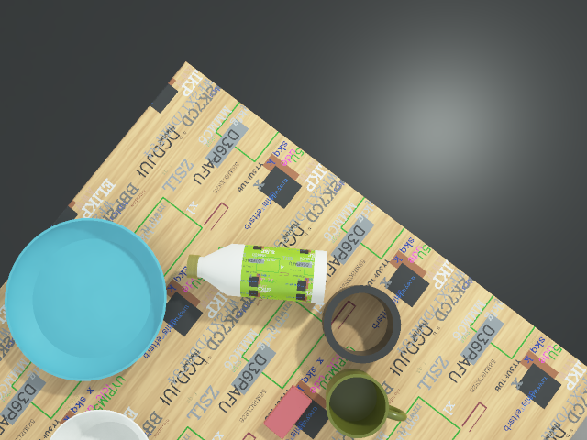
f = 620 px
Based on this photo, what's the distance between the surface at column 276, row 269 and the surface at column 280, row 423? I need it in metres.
0.198
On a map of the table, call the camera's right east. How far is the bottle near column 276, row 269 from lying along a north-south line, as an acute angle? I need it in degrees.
86
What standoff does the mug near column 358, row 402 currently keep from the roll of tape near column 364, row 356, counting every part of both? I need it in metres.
0.011
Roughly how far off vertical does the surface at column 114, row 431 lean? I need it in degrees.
90
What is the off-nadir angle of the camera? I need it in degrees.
6
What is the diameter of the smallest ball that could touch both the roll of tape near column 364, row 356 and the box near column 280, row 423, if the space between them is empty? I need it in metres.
0.068
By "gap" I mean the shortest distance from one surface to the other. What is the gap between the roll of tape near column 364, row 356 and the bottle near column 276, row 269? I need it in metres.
0.006
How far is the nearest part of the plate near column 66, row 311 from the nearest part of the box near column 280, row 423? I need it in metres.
0.172
